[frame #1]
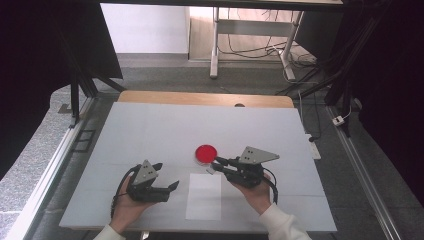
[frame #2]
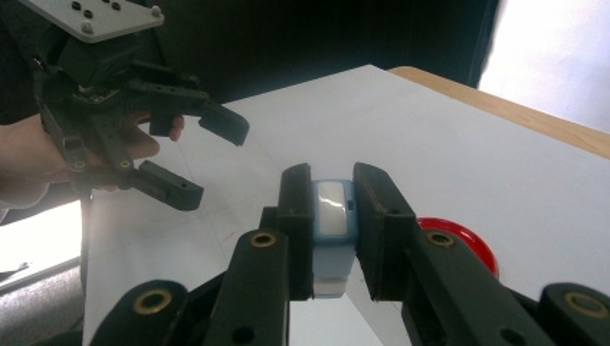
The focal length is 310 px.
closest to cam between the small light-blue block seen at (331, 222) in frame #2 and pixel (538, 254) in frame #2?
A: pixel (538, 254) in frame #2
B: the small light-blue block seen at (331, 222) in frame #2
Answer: B
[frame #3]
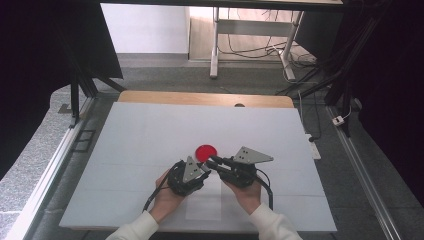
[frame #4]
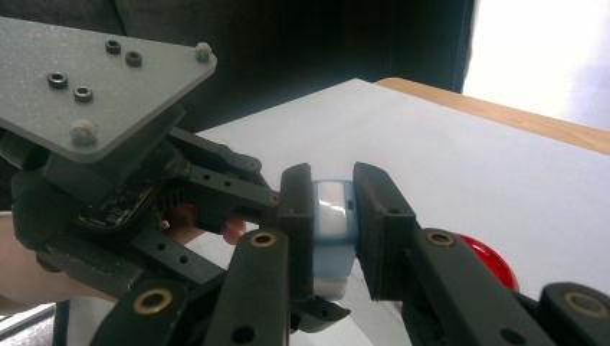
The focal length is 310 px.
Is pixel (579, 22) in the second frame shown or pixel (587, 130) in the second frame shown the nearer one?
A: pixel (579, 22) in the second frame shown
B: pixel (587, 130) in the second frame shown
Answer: B
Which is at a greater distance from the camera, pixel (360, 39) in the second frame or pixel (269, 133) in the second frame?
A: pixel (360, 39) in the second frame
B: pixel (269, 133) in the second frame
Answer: A
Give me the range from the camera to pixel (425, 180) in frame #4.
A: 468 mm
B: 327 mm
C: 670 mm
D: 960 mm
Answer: B
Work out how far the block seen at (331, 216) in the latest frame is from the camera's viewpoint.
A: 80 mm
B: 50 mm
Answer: A
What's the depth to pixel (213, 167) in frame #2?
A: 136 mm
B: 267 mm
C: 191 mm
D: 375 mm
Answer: D
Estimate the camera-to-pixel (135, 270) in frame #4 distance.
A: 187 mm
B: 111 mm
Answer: B
